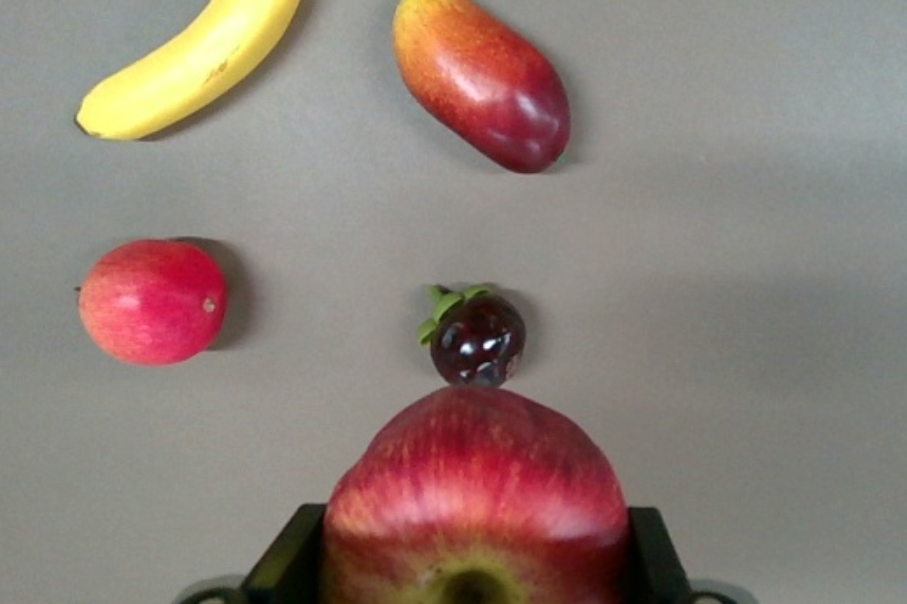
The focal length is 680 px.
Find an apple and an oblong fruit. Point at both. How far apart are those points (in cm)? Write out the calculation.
Apple: at (473, 594), depth ≈ 13.4 cm
Oblong fruit: at (470, 69), depth ≈ 35.6 cm
Offset in the image plane ≈ 18.0 cm
Depth offset = 35.6 - 13.4 = 22.2 cm
Total distance = sqrt(offset in the image plane^2 + depth offset^2) = sqrt(18.0^2 + 22.2^2) = 28.6 cm
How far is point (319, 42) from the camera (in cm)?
40.9
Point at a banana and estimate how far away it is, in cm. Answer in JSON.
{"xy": [209, 56], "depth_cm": 37.8}
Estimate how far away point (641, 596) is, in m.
0.135
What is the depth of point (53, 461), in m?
0.483
